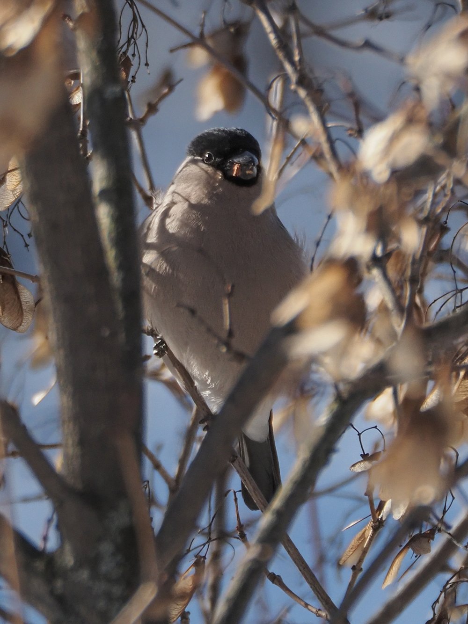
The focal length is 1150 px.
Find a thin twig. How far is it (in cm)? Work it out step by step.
Location: (252, 484)
Edge pixels: (167, 349), (332, 609)
Span in the image = √((332 - 167)² + (609 - 349)²) = 308 px
True span ≈ 12.0 cm
Depth = focal length × true span / span in the image = 1150 × 12.0 / 308 = 44.8 cm
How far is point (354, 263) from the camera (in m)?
0.323
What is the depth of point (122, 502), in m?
0.326
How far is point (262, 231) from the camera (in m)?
0.525
